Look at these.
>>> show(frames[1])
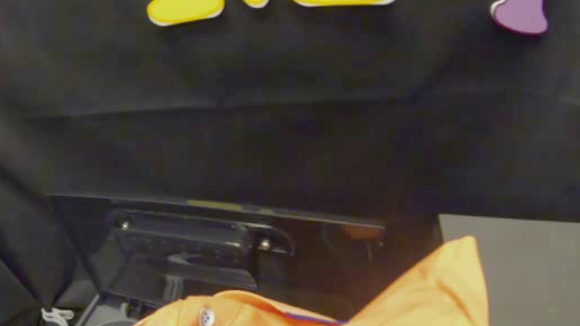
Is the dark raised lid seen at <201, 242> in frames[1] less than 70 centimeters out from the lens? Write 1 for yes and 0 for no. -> 1
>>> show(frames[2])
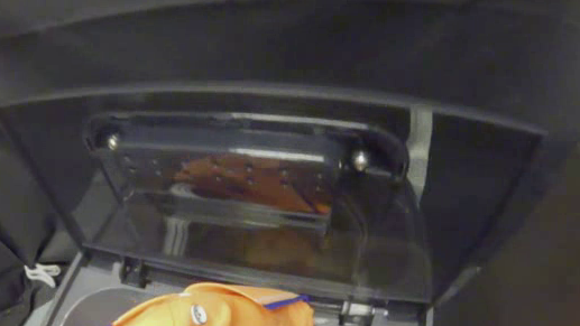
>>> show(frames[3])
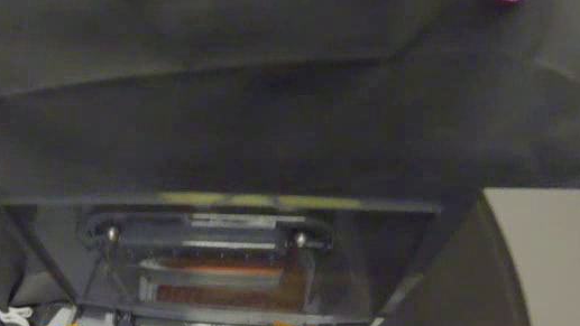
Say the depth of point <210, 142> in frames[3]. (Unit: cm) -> 62.0
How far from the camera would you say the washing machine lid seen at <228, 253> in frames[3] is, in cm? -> 26.1
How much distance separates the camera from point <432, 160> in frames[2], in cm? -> 19.5
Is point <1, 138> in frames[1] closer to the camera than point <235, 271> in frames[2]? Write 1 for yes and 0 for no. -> 0
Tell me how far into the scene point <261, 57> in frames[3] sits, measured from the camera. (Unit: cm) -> 51.1
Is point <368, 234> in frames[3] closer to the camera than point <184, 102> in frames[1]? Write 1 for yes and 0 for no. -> 1
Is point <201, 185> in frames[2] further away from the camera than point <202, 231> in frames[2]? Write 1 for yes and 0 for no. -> 0
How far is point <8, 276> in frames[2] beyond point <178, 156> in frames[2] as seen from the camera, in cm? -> 62.9
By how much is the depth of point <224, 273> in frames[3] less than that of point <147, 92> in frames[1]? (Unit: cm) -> 30.6
